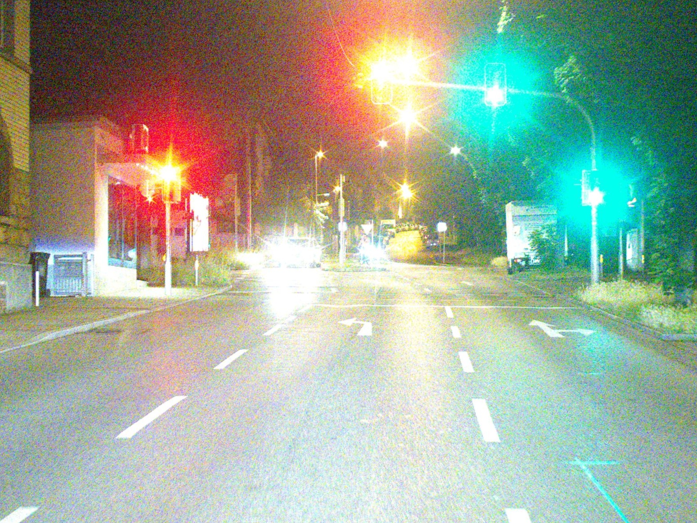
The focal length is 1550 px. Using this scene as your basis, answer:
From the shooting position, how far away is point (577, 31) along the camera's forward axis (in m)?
27.4

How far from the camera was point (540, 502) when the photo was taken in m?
9.20

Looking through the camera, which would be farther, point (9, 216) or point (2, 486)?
point (9, 216)

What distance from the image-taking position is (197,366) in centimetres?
1845

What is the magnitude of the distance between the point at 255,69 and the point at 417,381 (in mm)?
31437

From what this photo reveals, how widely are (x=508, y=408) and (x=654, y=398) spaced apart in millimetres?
1763

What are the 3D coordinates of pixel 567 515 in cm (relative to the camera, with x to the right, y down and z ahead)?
(123, 142, 876)

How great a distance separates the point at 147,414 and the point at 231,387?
8.22 ft

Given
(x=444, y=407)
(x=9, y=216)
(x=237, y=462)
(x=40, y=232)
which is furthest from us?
(x=40, y=232)

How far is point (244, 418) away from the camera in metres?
13.3

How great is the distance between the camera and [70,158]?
3716cm

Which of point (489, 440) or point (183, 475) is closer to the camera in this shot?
point (183, 475)

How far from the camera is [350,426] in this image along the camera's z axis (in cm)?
1278

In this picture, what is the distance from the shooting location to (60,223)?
122 feet

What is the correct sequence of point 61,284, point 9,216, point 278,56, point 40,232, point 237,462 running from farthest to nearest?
point 278,56
point 61,284
point 40,232
point 9,216
point 237,462

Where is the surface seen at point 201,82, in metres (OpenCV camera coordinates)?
(-4.82, -5.81, 50.62)

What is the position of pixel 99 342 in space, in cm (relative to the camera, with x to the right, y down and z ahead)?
(-362, 118, 2262)

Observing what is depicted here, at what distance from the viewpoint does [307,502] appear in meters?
9.11

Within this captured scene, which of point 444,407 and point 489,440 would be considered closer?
point 489,440

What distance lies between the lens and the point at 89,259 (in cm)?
3691

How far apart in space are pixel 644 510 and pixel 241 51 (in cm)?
3708

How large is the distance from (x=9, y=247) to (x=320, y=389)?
43.5 ft

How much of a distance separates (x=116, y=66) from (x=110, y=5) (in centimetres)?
203
